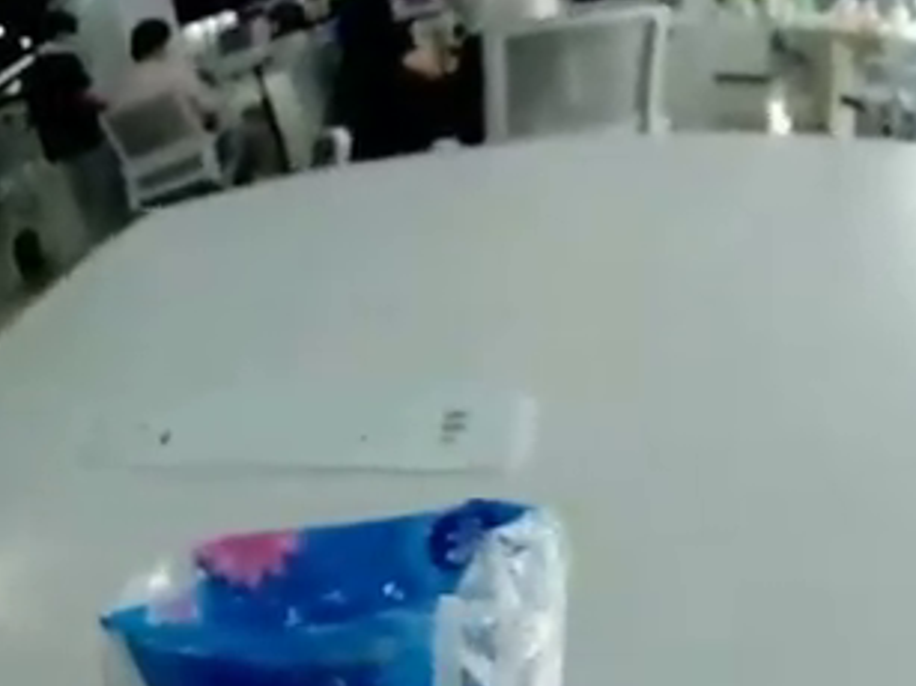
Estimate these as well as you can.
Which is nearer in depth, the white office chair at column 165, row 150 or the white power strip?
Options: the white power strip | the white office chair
the white power strip
